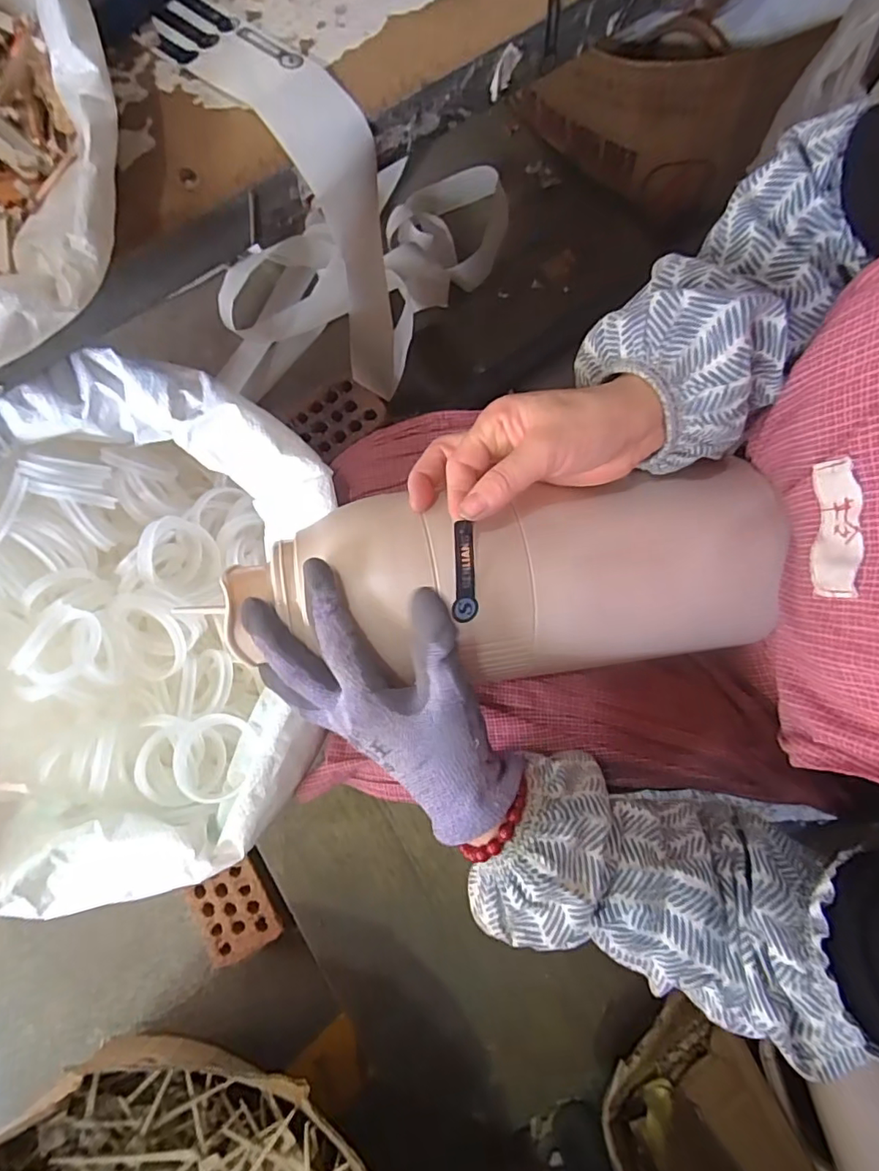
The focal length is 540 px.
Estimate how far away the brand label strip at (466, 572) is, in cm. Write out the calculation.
Edge pixels: (465, 520), (464, 624)
Real size ≈ 5.6 cm
Size in pixels = sqrt((465 - 464)^2 + (624 - 520)^2) = 104 px
Depth = focal length * real size / size in pixels = 540 * 5.6 / 104 = 29.1 cm
